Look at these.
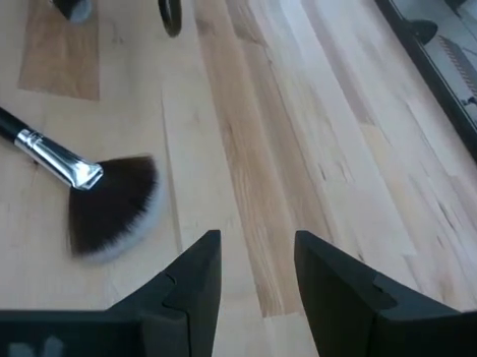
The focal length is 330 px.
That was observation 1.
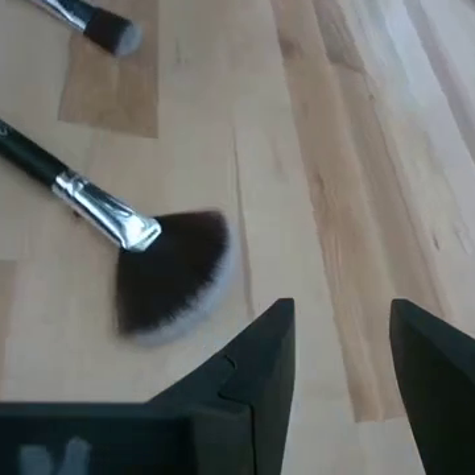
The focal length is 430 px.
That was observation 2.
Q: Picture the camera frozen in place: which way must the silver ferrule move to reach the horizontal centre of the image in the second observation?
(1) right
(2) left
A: (1) right
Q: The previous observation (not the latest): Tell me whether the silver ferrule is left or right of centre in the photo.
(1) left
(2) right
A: (1) left
